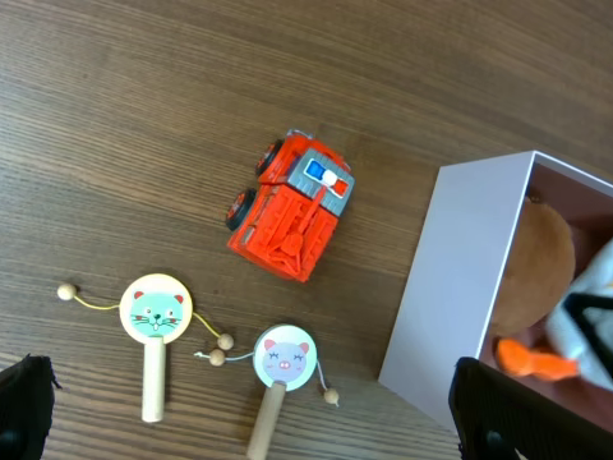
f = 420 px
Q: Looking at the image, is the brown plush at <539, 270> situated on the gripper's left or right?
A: That's right.
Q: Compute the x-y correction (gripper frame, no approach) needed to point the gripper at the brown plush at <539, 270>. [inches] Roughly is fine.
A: Go 8 in to the right and 3 in down.
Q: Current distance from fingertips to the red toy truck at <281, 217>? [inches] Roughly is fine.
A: The gap is 6 in.
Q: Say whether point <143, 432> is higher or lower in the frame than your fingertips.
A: In the frame, point <143, 432> appears lower than the fingertips.
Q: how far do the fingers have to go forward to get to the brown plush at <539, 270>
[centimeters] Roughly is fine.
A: Estimated 18 cm.
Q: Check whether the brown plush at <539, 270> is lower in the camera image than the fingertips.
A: No.
